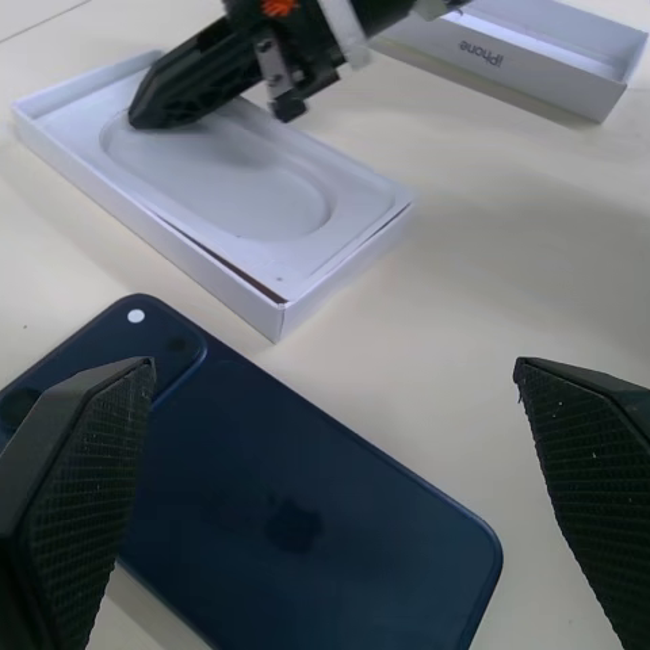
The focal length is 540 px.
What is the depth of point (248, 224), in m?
0.237
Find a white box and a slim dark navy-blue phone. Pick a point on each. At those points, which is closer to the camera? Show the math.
White box: pixel (270, 217), depth ~ 24.1 cm
Slim dark navy-blue phone: pixel (279, 531), depth ~ 15.9 cm
Depths: 15.9 < 24.1
Answer: slim dark navy-blue phone
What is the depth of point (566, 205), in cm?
27.4
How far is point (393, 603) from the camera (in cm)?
15.0
